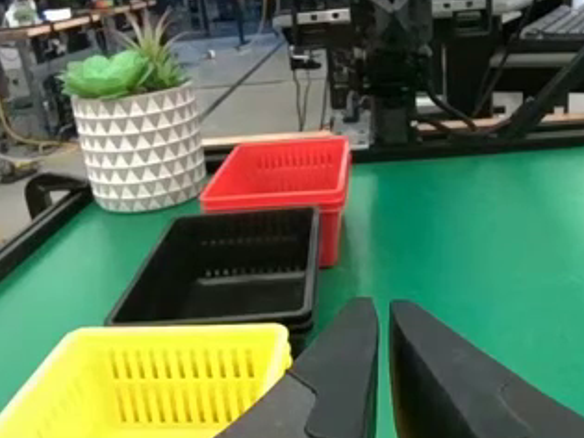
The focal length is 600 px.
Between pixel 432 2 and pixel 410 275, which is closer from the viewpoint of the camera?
pixel 410 275

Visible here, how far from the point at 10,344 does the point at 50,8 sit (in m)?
4.860

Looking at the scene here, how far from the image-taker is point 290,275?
46.4cm

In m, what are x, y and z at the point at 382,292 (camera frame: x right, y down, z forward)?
(0.069, 0.056, 0.453)

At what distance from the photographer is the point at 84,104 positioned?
25.14 inches

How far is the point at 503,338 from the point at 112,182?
0.447 metres

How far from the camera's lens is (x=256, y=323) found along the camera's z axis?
1.055 feet

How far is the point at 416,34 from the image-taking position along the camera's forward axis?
538 millimetres

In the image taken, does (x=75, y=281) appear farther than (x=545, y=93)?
No

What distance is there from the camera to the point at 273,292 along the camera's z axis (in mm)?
452

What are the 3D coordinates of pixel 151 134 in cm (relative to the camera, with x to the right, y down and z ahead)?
(-14.7, -8.9, 64.2)

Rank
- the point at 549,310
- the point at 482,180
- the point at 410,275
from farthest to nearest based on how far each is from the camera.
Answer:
1. the point at 482,180
2. the point at 410,275
3. the point at 549,310

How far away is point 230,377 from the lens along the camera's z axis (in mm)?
312

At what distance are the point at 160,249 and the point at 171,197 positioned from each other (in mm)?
255

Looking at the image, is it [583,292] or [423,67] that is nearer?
[583,292]

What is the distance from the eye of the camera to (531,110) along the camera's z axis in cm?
71.7

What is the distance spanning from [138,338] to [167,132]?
378 mm

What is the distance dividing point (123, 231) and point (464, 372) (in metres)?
0.592

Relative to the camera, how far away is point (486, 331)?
389 millimetres

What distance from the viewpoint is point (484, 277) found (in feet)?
1.489

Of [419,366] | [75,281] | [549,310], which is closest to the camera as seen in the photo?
[419,366]

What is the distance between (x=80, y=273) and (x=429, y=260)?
308 millimetres

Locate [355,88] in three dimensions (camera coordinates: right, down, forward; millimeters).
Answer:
(77, -157, 721)
